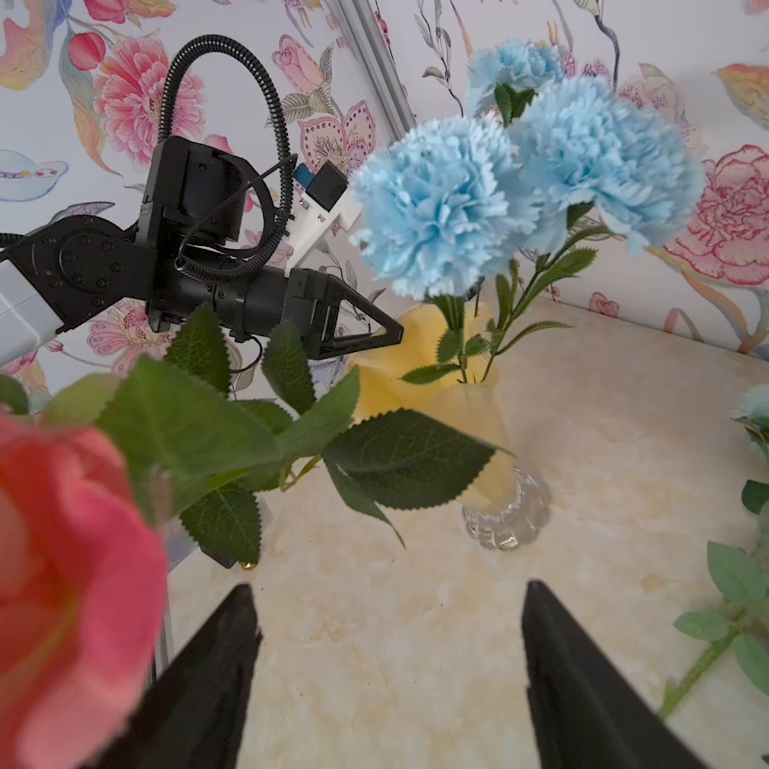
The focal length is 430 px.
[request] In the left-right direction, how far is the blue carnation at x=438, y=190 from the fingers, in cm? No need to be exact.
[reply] right by 2 centimetres
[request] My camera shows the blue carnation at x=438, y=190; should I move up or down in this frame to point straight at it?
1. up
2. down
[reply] 1. up
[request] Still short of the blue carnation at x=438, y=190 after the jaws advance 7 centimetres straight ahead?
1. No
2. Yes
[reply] 2. Yes
